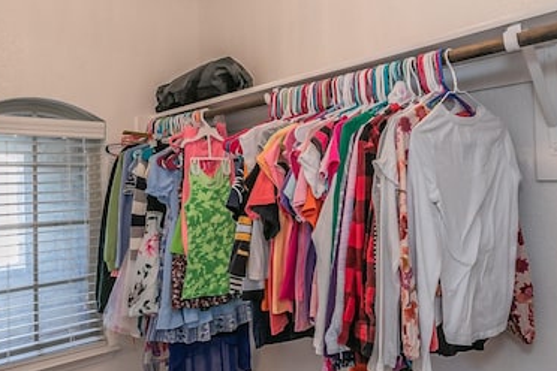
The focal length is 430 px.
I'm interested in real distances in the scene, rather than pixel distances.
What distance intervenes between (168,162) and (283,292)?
2.49 feet

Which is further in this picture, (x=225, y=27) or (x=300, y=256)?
(x=225, y=27)

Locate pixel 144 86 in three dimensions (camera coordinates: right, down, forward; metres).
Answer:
(-0.73, -0.54, 2.32)

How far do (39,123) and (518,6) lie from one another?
1.92 metres

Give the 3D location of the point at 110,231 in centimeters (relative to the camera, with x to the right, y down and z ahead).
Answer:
(-76, 21, 189)

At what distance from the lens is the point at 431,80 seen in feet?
3.62

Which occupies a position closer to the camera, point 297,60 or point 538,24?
point 538,24

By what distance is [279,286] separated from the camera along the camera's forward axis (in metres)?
1.19

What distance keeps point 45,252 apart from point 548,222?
2.03 metres

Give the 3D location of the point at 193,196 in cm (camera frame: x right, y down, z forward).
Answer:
(-30, 4, 151)

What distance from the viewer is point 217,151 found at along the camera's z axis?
1.61 meters

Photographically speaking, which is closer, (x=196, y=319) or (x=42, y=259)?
(x=196, y=319)

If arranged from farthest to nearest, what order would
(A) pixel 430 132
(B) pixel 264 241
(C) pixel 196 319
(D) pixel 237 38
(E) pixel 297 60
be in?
1. (D) pixel 237 38
2. (E) pixel 297 60
3. (C) pixel 196 319
4. (B) pixel 264 241
5. (A) pixel 430 132

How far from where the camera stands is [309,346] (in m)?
1.80

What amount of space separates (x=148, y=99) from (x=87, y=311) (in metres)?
1.16

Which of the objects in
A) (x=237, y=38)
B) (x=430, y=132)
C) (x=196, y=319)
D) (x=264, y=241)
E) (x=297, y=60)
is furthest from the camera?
(x=237, y=38)

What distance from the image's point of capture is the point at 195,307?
1.55 meters

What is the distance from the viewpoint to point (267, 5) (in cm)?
204

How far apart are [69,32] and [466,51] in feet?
6.01

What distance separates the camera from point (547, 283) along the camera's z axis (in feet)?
3.83

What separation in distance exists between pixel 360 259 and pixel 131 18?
6.30 ft

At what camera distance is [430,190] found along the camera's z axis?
957 mm

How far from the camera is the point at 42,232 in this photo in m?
1.99
